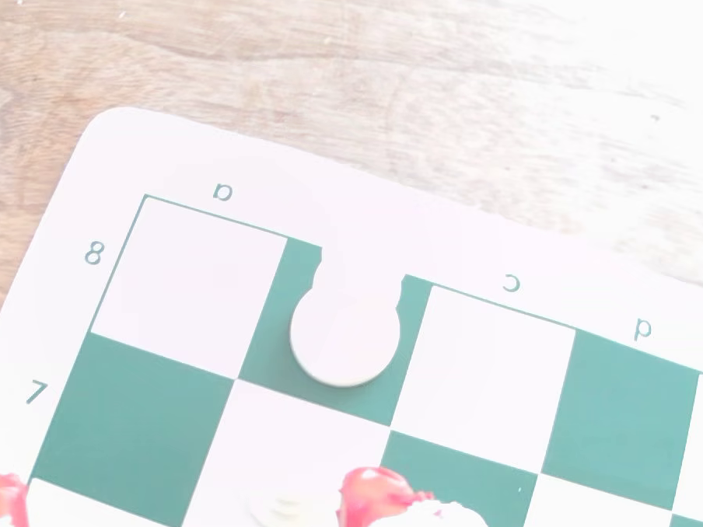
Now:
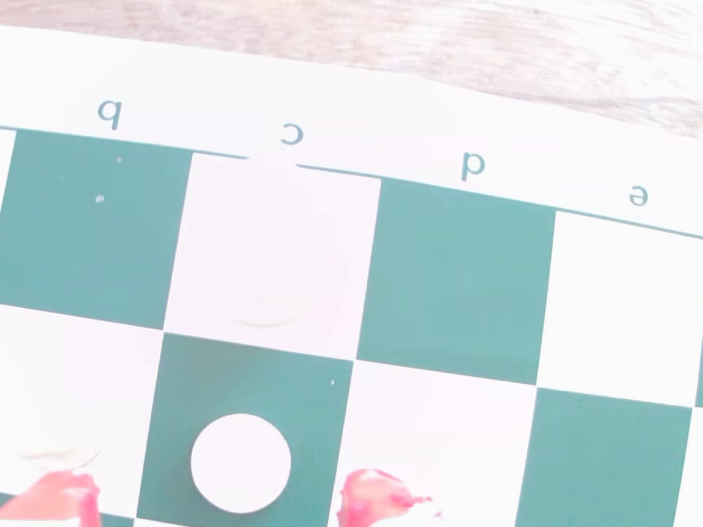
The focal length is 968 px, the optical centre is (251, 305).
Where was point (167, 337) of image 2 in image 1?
[393, 434]
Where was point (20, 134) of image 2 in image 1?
[290, 242]
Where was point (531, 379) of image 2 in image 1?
[668, 506]
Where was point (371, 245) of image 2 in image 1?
[562, 382]
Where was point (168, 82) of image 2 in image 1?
[417, 224]
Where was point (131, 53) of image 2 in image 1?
[388, 194]
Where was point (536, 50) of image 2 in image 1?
[698, 245]
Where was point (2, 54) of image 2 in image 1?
[278, 171]
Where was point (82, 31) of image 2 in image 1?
[348, 168]
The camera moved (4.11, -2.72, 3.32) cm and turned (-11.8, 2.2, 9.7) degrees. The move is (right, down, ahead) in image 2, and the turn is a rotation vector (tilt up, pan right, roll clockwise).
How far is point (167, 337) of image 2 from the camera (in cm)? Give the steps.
Match in image 1: (393, 434)
Lens distortion: small
With the camera's turn undone = (393, 434) rotated by (11.8, -2.2, -9.7) degrees = (358, 212)
Parallax in x = 358 - 167 = 191 px
Pixels from centre = 358 - 251 = 107 px
Depth = (focal length × move right - pixels from centre × move ahead) / parallax = (968 × 4.11 - 107 × 3.32) / 191 = (3978.48 - 355.24) / 191 = 3623.24 / 191 = 19.0 cm
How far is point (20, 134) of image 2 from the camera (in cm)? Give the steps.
Match in image 1: (290, 242)
Lens distortion: too large to triangulate
Depth ≈ 19.2 cm
